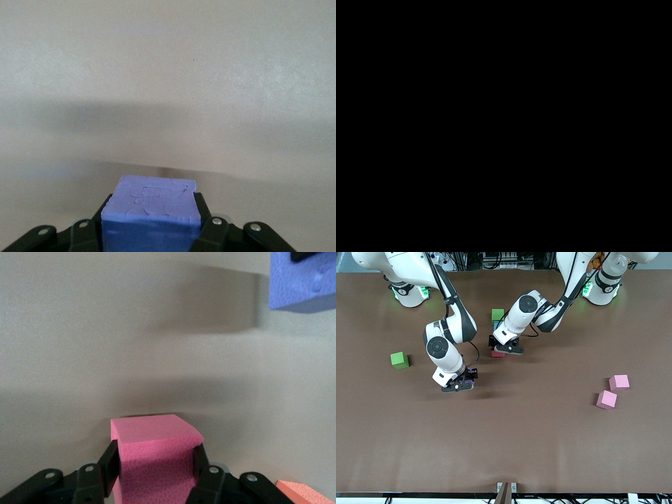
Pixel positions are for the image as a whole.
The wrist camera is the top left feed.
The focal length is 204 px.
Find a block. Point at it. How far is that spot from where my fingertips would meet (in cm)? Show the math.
Where the fingertips would meet: at (156, 200), depth ≈ 16.4 cm
Block: at (150, 194), depth ≈ 13.5 cm
Forward = object depth − fingertip depth = 13.5 − 16.4 = -2.9 cm
Right of the fingertips ≈ -0.2 cm
Down from the fingertips ≈ -1.4 cm
Straight-line distance = √(forward² + right² + down²) = √((-2.9)² + (-0.2)² + (-1.4)²) = 3.2 cm
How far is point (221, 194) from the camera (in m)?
0.217
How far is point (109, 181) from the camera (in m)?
0.225
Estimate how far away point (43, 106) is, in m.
0.218
